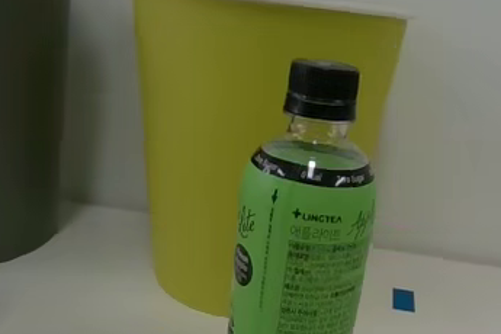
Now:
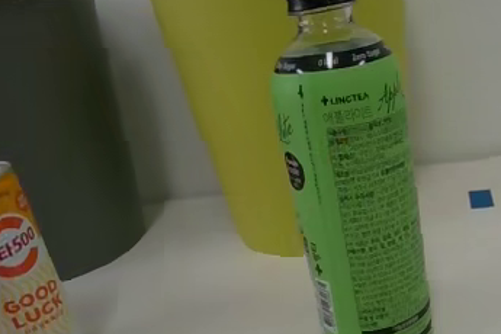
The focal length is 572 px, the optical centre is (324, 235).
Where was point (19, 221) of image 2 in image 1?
out of view
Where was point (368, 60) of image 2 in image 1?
[350, 184]
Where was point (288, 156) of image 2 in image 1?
[240, 248]
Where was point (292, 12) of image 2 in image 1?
[288, 110]
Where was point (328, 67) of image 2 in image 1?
[310, 180]
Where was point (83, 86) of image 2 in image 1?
[32, 72]
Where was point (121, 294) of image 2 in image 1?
[9, 305]
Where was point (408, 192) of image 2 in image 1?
[350, 315]
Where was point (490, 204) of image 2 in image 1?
[411, 308]
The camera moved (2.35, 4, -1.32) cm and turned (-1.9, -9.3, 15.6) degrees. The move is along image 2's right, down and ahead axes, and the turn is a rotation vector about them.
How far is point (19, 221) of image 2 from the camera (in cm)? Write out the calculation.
Same point in image 1: out of view, so can't triangulate
Depth ≈ 32.6 cm
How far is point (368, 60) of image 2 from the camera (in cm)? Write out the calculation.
Same point in image 1: (350, 184)
Lens distortion: small
Corrected for the turn = (350, 184) rotated by (1.9, 9.3, -15.6) degrees = (426, 146)
Parallax in y = 146 − 60 = 86 px
Pixels from centre = 146 − 235 = -89 px
Depth = (focal length × move down − pixels from centre × move ahead) ÷ parallax = (572 × 4 − (-89) × (-1.32)) ÷ 86 = (2288 − 117.48) ÷ 86 = 2170.52 ÷ 86 = 25.2 cm
